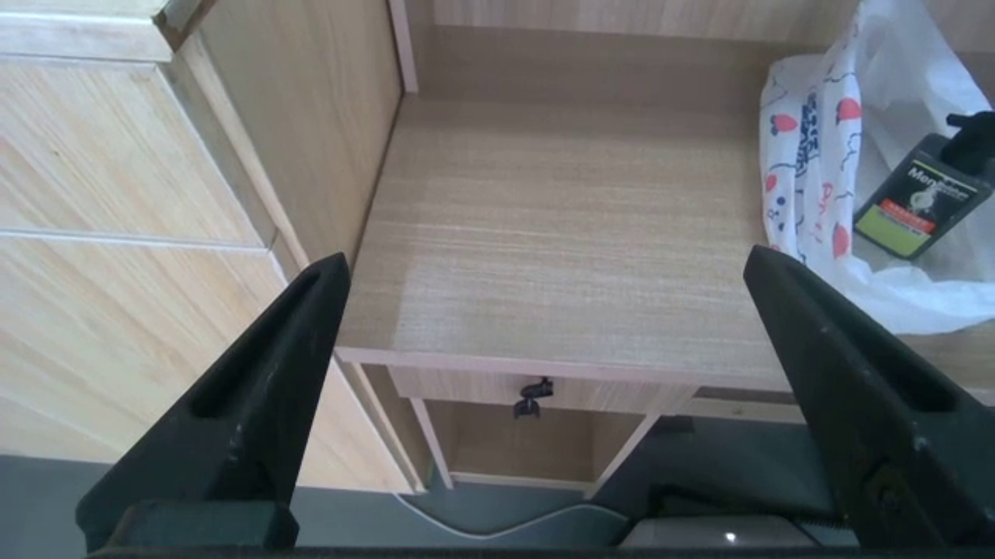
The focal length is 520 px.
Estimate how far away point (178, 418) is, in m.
0.080
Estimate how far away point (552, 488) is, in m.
0.982
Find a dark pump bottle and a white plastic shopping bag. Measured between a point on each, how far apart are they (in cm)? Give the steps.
Dark pump bottle: pixel (914, 194), depth ~ 41.2 cm
White plastic shopping bag: pixel (816, 142), depth ~ 44.2 cm
Offset across the image ~ 7.8 cm
Depth offset = 44.2 - 41.2 = 3.0 cm
Straight-line distance = sqrt(offset across the image**2 + depth offset**2) = sqrt(7.8**2 + 3.0**2) = 8.4 cm
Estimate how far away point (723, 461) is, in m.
1.016
